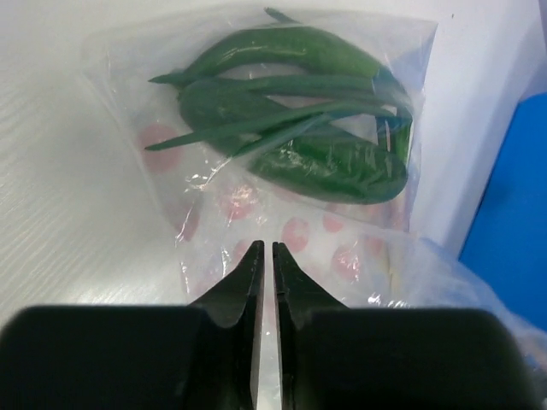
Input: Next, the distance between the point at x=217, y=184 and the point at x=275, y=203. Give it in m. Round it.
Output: Approximately 0.04 m.
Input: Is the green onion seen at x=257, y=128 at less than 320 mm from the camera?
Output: Yes.
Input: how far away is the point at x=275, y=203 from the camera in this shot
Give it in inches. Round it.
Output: Approximately 9 in.
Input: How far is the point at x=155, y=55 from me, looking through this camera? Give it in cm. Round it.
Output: Approximately 17 cm.
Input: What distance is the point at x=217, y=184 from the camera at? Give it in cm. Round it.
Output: Approximately 20 cm.
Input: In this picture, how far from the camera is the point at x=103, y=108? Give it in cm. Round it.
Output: Approximately 16 cm.
